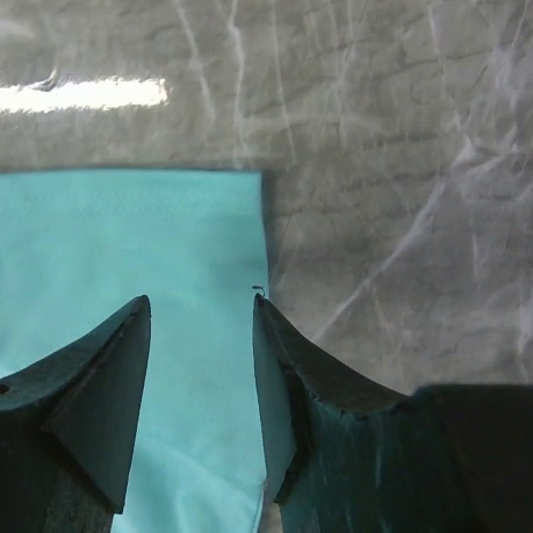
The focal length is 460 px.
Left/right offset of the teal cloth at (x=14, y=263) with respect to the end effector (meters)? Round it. Left: 0.08 m.
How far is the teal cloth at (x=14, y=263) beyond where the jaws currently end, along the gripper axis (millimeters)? 40 mm.
